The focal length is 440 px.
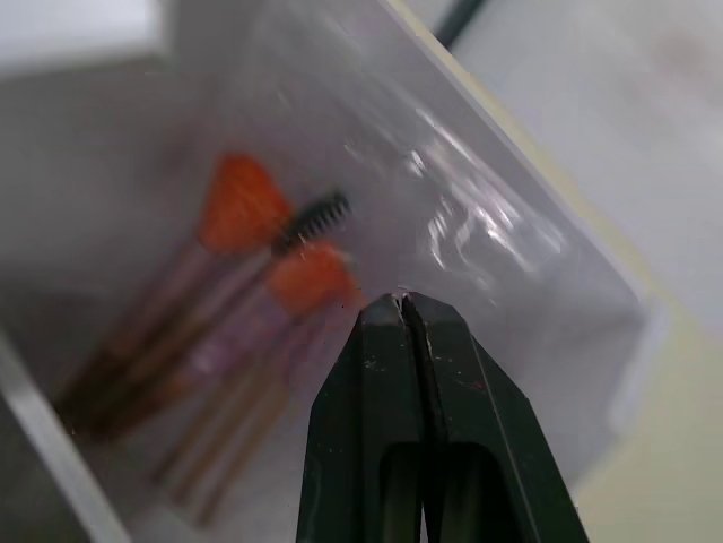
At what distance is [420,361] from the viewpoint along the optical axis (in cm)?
6.9

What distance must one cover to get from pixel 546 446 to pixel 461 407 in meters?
0.012

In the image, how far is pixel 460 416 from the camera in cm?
5.9

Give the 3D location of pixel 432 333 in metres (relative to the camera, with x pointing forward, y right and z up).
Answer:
(0.071, 0.011, -0.010)

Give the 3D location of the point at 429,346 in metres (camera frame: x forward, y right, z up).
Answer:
(0.069, 0.010, -0.012)

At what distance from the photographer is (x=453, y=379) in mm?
63

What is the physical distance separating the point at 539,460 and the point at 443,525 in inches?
0.65

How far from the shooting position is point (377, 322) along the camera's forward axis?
7.4cm

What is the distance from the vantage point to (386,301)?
0.085 meters

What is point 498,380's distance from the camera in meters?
0.066

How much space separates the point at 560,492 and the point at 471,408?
0.047 ft

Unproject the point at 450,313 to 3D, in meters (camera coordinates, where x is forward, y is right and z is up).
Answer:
(0.078, 0.015, -0.008)

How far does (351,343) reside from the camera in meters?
0.073

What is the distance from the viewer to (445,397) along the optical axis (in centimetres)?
6.0

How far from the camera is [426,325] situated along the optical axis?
73mm
